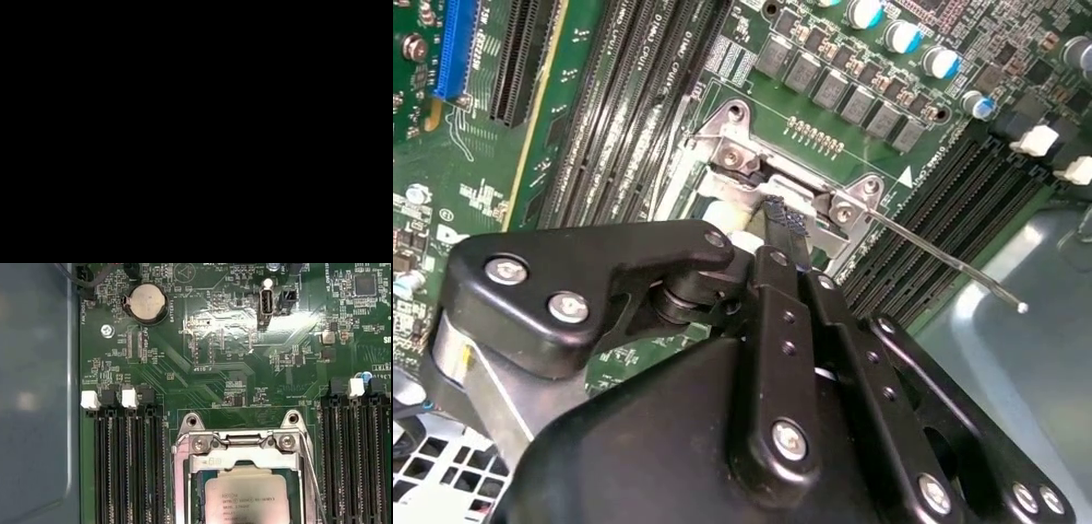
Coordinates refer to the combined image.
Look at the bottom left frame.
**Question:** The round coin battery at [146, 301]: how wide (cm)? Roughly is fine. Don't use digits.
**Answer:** two centimetres

